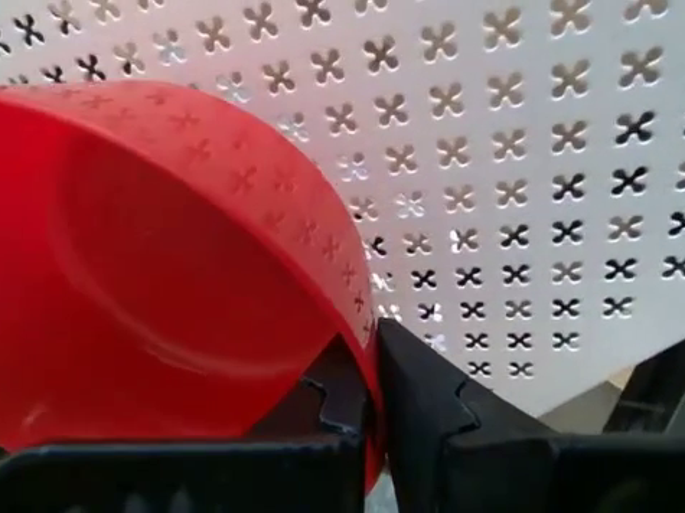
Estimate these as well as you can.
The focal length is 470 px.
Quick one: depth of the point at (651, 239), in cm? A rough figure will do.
About 10 centimeters.
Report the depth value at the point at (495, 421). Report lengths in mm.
About 63 millimeters.
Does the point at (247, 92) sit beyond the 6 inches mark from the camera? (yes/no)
No.
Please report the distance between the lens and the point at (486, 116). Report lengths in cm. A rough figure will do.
About 10 centimeters.
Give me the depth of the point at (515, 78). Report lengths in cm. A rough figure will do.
About 9 centimeters.
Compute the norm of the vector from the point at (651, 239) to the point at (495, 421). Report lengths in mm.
About 64 millimeters.
